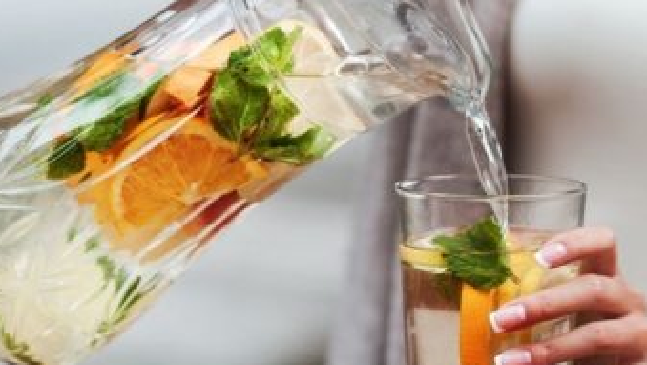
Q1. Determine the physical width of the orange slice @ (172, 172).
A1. 5.6 cm.

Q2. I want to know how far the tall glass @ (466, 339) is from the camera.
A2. 118.8 cm.

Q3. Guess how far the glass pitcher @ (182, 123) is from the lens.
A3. 117.3 cm.

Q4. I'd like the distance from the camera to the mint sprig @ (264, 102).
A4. 116.3 cm.

